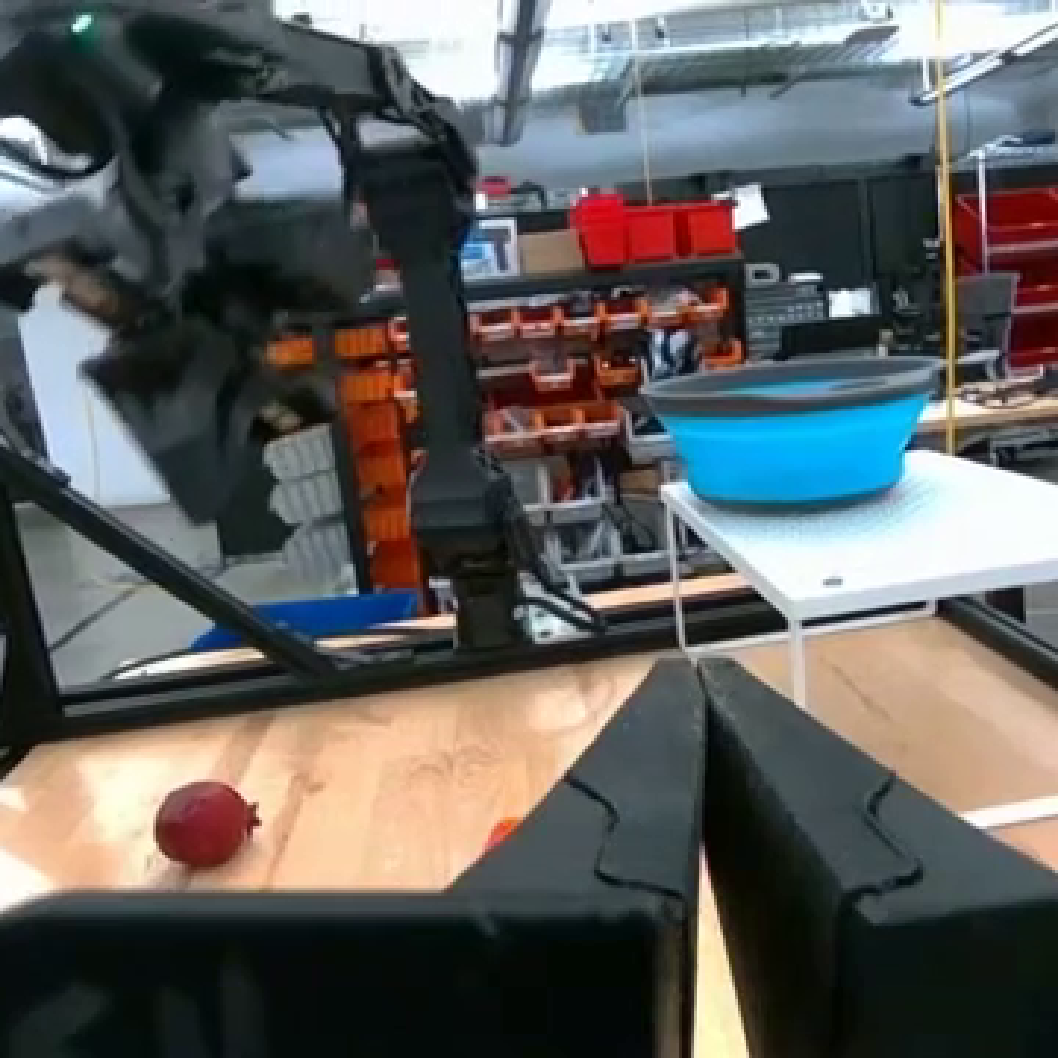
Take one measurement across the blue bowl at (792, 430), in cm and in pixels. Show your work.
Real size ≈ 14.6 cm
Edge pixels: (674, 442), (915, 425)
Size in the image = √((915 - 674)² + (442 - 425)²) = 242 px
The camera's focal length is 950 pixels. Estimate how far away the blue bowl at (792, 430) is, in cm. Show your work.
Depth = focal length · real size / size in the image = 950 · 14.6 / 242 = 57.3 cm
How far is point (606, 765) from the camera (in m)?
0.077
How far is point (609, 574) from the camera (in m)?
2.280
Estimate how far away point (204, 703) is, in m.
0.737
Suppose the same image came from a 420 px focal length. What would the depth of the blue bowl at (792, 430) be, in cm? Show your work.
Depth = focal length · real size / size in the image = 420 · 14.6 / 242 = 25.3 cm
